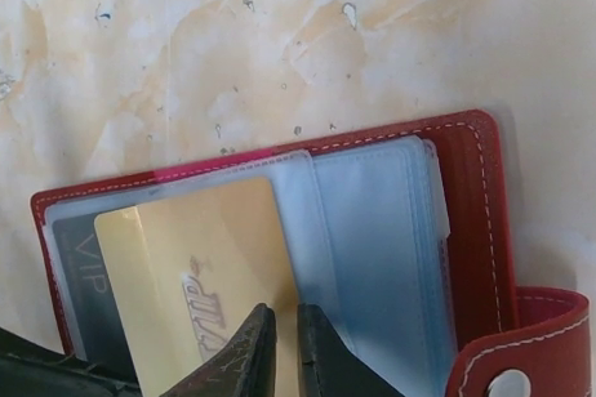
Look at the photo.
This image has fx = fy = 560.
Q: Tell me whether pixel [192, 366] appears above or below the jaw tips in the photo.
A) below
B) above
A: A
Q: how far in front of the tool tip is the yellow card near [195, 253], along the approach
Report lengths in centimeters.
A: 1.5 cm
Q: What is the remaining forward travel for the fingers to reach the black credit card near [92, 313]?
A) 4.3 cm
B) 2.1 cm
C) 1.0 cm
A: B
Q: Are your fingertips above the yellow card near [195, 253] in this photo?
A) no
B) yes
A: A
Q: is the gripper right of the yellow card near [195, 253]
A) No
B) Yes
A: B
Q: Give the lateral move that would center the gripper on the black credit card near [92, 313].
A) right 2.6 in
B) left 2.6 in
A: B
